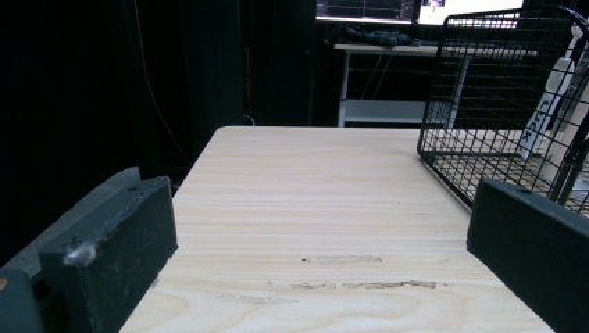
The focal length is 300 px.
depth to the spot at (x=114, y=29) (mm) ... 1176
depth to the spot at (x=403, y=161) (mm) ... 388
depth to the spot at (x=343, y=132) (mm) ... 491
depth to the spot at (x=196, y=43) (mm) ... 1377
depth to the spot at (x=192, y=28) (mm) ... 1349
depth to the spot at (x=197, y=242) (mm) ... 235
